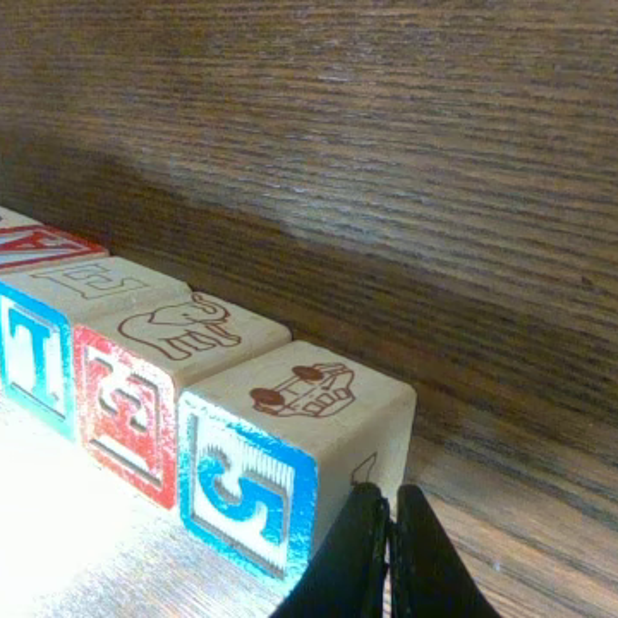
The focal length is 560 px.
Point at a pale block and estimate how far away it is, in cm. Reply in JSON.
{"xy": [296, 421], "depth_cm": 8.8}
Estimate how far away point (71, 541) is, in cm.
20.1
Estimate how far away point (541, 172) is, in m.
0.086
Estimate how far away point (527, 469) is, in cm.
9.8
